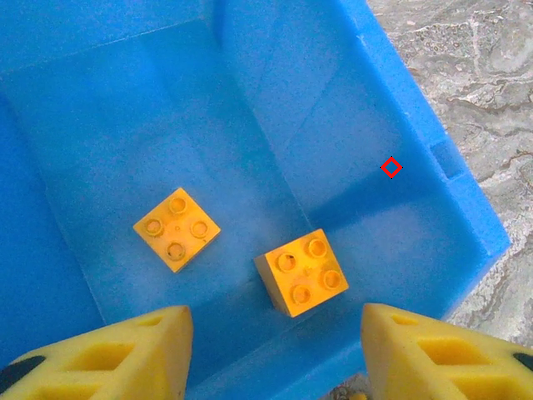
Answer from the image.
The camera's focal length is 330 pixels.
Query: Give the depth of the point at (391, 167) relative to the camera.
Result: roughly 11.4cm
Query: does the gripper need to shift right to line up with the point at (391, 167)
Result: yes
